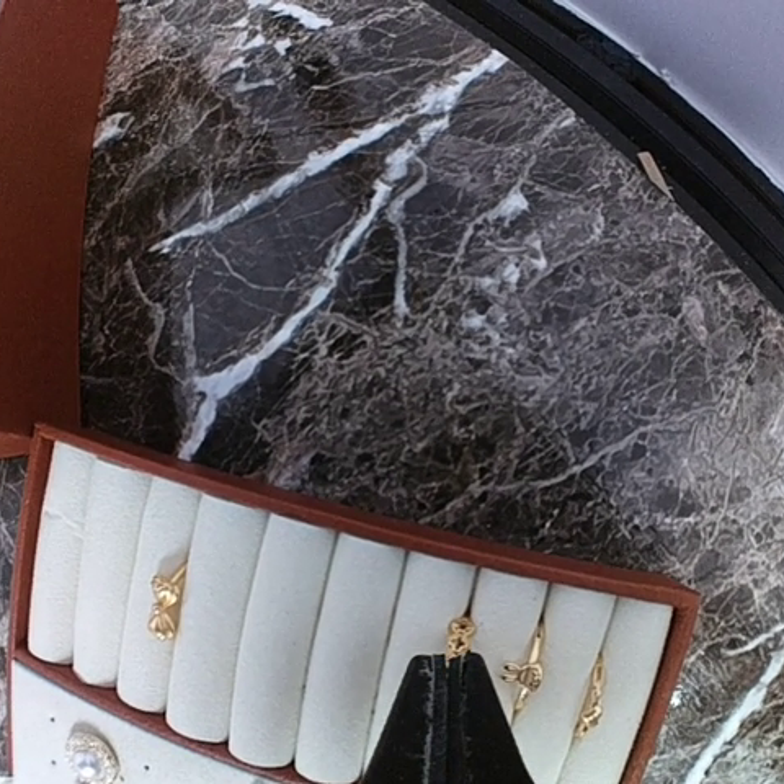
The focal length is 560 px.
**Question:** How do I reposition the tool tip sideways and up or down so it's aimed at the tray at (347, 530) (inches)? Digits only. Count right and up as positive.
**Answer:** (-0.8, +0.7)

**Question:** How far back from the lens is the stud (inches)? Digits only.
**Answer:** 3.8

**Question:** How much higher or lower than the tool line is the stud, as seen by the wrist camera (inches)? Digits only. Count up as positive.
**Answer:** -1.3

**Question:** I need to center on the stud. Shift left or right?
**Answer:** left

**Question:** Determine if the end effector, advanced 2 in along its pointing direction, would still be short of the tray. Write 1 for yes and 0 for no.
**Answer:** 0

